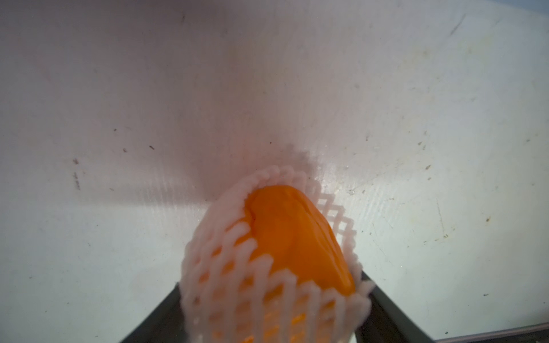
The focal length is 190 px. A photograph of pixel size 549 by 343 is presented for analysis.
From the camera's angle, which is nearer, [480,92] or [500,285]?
[480,92]

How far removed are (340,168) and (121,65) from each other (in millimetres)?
122

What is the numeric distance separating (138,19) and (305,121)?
0.085 m

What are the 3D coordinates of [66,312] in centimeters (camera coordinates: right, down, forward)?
(-14.9, 9.6, 13.6)

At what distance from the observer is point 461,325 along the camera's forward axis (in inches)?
8.91

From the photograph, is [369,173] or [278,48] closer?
[278,48]

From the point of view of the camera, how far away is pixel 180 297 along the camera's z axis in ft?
0.238

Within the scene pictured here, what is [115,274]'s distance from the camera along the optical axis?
5.07 inches

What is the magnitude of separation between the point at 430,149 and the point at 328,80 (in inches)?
3.25

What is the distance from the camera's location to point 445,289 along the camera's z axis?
0.626 ft

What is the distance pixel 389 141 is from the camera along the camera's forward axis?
117mm

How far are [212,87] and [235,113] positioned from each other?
1.6cm

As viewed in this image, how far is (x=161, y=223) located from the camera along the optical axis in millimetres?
118

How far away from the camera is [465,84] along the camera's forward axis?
10.9 cm

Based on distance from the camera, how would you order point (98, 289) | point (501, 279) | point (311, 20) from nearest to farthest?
point (311, 20)
point (98, 289)
point (501, 279)

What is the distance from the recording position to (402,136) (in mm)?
117

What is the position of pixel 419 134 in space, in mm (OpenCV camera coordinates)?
(88, -19, 118)
